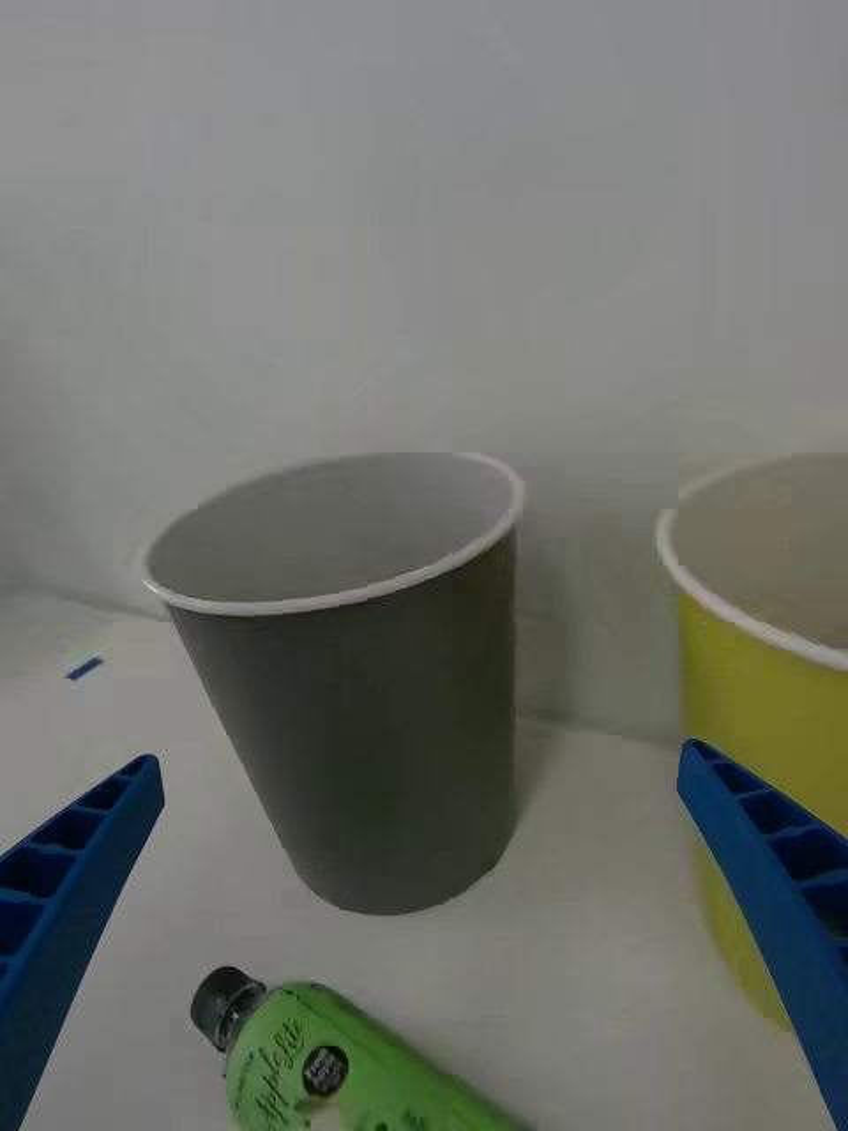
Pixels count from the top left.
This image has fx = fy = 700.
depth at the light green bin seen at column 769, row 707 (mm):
236
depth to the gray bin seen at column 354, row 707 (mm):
322
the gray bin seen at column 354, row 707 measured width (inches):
7
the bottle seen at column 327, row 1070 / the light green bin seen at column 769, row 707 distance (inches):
9
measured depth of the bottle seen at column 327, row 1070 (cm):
28
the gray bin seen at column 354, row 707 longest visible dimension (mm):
278
